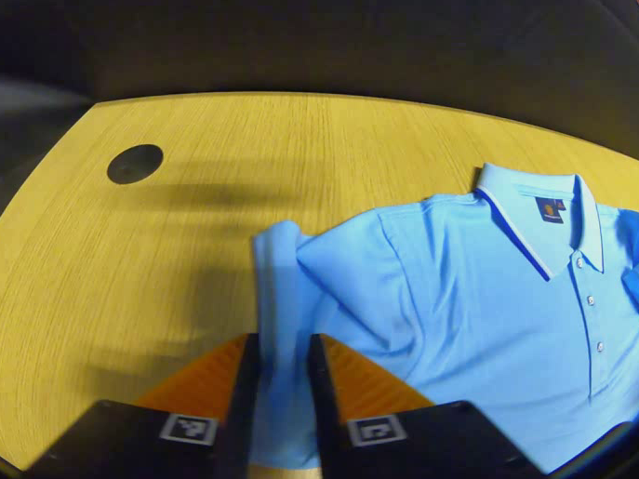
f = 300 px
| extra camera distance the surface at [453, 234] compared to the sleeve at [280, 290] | 1.2 in. |
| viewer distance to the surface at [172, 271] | 6.1 in. |
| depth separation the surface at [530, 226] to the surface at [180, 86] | 1.8 in. |
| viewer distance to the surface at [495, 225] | 7.7 in. |
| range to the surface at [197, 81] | 9.3 in. |
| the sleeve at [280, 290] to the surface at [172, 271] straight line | 2.5 in. |
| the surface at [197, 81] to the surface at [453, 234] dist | 10.9 in. |
